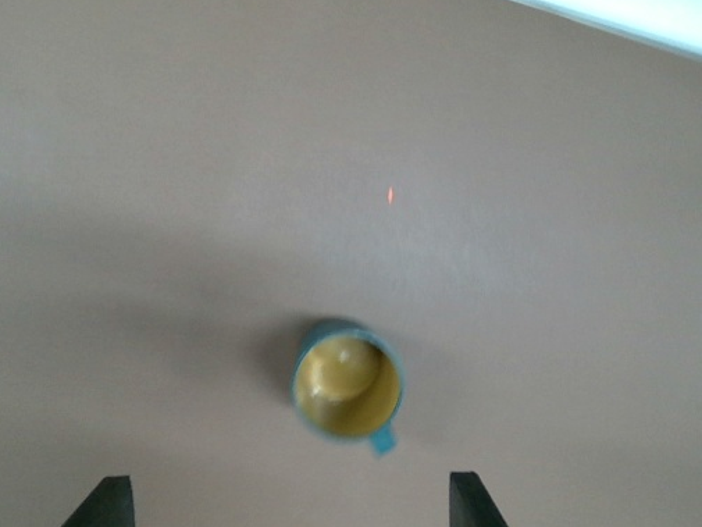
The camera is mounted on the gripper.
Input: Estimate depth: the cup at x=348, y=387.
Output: about 475 millimetres
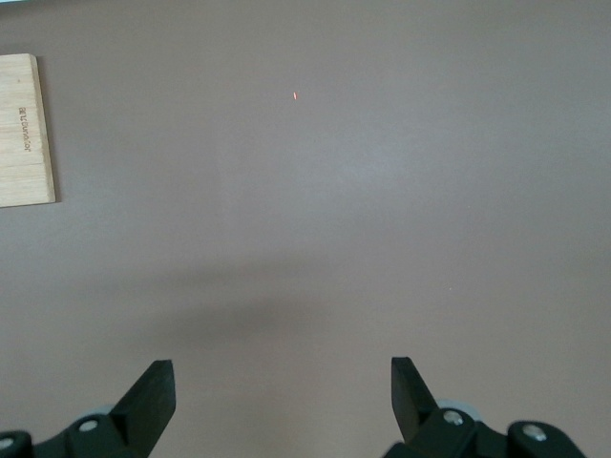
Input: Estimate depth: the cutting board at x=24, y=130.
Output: about 597 millimetres
